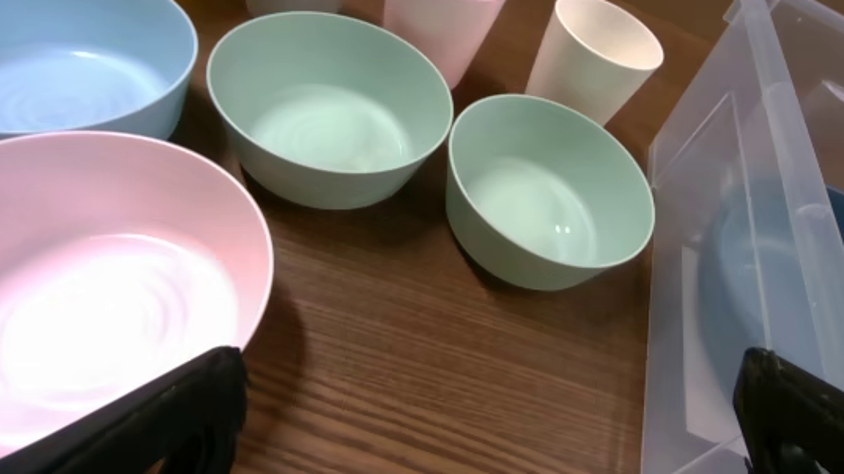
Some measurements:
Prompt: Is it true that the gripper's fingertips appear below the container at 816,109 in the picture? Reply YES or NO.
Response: YES.

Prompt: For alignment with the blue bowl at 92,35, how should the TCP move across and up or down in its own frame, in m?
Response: 0.213 left, 0.029 up

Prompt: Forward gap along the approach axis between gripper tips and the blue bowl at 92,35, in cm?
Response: 20.6

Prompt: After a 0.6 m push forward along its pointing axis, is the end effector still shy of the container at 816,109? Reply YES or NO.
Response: NO.

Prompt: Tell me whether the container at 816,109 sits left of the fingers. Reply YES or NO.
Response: NO.

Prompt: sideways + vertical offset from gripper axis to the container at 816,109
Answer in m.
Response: 0.231 right, 0.035 down

